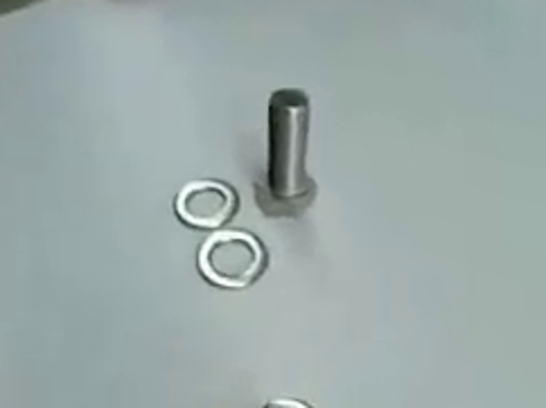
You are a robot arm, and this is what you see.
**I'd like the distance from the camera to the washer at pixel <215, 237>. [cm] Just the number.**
24.9

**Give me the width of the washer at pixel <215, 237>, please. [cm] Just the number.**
3.5

